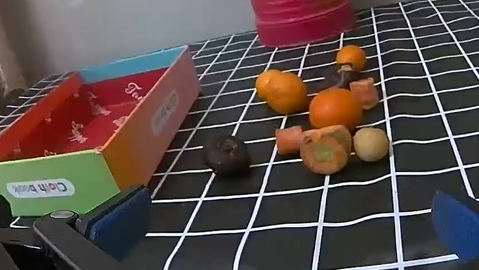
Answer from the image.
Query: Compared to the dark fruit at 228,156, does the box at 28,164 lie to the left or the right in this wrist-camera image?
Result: Left.
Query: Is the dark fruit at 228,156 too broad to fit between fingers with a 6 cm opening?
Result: No.
